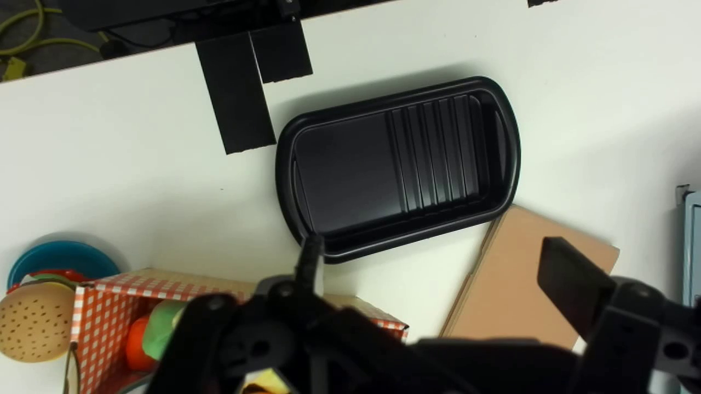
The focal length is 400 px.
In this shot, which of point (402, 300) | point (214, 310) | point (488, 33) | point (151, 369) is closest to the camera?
point (214, 310)

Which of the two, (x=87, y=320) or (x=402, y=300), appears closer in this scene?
(x=87, y=320)

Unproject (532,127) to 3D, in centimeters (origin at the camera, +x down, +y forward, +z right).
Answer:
(-8.0, 45.4, 20.3)

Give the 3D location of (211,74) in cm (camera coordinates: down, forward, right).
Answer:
(-11.7, 37.7, -13.2)

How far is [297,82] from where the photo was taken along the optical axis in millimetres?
394

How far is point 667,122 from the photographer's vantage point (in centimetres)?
49.0

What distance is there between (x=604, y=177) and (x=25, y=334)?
1.985 feet

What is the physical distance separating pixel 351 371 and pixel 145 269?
1.226 ft

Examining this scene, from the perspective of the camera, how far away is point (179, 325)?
9.9 cm

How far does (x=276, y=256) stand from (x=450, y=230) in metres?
0.188

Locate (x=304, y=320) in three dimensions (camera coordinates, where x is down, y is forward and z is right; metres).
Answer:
(0.030, 0.098, -0.012)

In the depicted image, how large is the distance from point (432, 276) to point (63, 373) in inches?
15.66

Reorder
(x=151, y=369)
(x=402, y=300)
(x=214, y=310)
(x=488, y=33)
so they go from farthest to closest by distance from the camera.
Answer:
(x=402, y=300) → (x=488, y=33) → (x=151, y=369) → (x=214, y=310)

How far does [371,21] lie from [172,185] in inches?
9.95

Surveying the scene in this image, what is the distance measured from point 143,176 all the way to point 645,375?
0.402 metres

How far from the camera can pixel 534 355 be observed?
0.303 ft

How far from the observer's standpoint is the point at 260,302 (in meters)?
0.114

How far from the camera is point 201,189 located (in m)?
0.396

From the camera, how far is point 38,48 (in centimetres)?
100.7

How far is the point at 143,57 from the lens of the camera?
364mm

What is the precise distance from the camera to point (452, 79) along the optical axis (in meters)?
0.424

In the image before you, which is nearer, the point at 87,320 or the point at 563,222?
the point at 87,320

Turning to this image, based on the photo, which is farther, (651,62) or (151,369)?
(651,62)
